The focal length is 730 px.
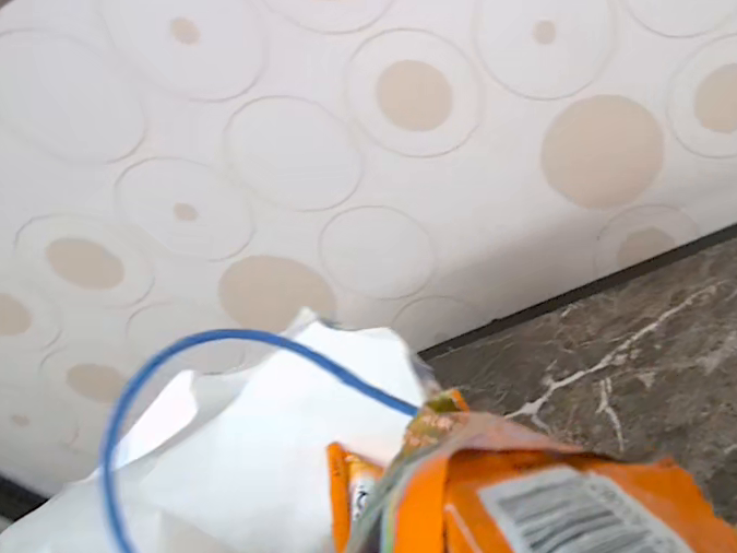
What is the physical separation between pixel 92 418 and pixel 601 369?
568mm

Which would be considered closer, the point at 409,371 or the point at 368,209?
the point at 409,371

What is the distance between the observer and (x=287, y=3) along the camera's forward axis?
56.0 centimetres

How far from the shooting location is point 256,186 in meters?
0.670

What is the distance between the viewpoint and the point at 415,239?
687 mm

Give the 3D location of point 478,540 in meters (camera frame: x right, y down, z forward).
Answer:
(0.013, 0.030, 0.086)

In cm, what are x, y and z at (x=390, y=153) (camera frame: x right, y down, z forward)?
(2.5, -9.2, 63.1)

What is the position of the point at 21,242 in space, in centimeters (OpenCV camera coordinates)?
(-27.2, -2.1, 73.5)

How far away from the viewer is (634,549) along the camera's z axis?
7.7 centimetres

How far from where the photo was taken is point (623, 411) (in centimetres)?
54.2

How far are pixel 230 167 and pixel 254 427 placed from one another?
272 millimetres

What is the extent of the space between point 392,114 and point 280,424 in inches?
10.41

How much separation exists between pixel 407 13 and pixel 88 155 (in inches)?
10.93

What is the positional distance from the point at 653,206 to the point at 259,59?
1.095 ft

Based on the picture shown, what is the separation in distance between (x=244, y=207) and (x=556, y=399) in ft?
0.999

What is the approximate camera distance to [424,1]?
0.544 meters

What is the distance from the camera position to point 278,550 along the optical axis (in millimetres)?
505

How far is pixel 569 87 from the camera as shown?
0.566 metres

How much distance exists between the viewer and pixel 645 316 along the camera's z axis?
0.586 metres

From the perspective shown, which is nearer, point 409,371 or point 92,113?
point 409,371
